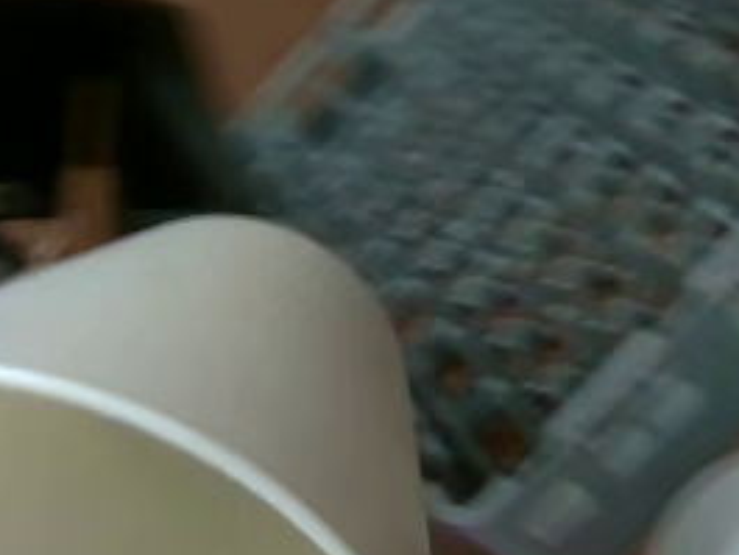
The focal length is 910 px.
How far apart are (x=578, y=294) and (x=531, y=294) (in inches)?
1.40

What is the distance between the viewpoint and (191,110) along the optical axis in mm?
211

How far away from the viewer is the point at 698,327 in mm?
415

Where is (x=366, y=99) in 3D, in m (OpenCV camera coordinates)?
(-0.001, -0.163, 0.832)

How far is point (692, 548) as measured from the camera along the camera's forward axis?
413mm

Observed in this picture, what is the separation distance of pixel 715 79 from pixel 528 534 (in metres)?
0.32

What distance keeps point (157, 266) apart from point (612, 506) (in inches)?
15.36

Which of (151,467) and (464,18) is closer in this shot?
(151,467)

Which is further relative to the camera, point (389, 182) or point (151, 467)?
point (389, 182)

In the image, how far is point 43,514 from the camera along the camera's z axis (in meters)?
0.13

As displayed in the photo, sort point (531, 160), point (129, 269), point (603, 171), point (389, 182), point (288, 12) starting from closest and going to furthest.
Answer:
point (129, 269) → point (603, 171) → point (531, 160) → point (389, 182) → point (288, 12)

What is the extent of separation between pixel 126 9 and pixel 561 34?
0.53m

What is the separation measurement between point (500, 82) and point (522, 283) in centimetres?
20.1

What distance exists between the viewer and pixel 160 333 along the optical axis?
0.08m

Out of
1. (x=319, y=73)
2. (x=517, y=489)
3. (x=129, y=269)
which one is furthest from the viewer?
(x=319, y=73)

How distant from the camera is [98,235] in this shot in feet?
0.78

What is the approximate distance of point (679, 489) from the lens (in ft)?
1.51

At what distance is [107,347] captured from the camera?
0.07 metres

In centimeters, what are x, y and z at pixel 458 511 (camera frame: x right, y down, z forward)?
(4.4, 11.2, 43.1)

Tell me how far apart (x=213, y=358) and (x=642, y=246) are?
1.649 feet

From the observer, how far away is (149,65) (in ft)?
0.72

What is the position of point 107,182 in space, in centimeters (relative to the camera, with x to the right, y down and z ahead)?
(-6.7, -2.4, 23.7)

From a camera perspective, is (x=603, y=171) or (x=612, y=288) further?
(x=603, y=171)
